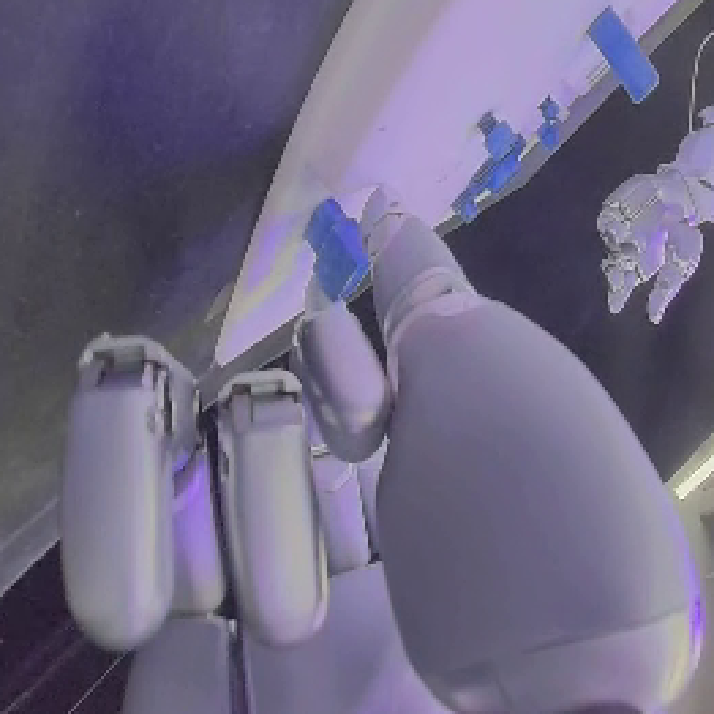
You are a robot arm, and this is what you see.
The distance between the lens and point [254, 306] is 7 inches.
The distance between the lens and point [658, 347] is 38 inches.
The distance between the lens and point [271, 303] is 7 inches.
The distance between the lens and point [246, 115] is 3 inches.
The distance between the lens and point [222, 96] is 3 inches.
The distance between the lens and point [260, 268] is 6 inches.
